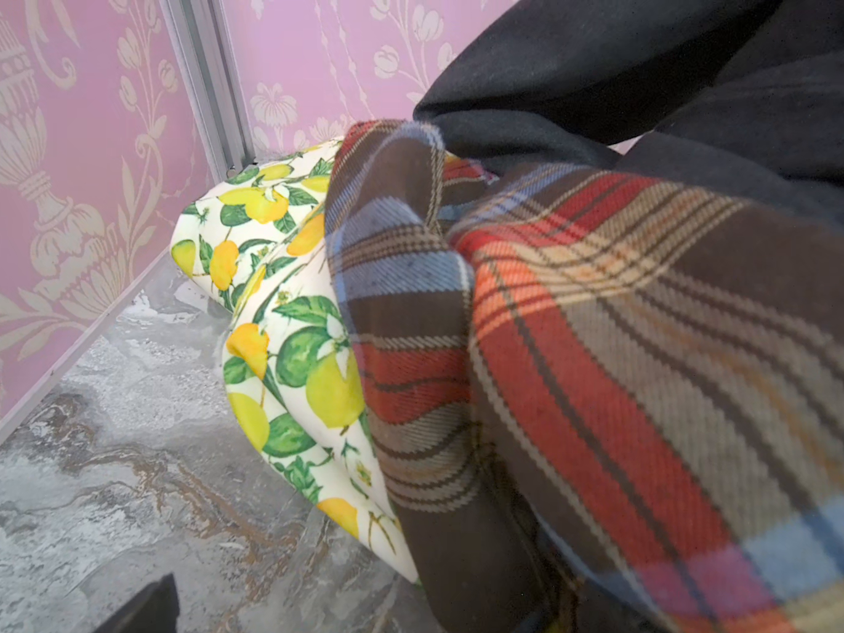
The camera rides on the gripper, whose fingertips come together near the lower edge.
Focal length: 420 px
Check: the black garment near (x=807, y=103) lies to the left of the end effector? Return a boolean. False
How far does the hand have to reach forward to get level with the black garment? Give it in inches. 2.7
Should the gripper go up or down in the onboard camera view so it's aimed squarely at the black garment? up
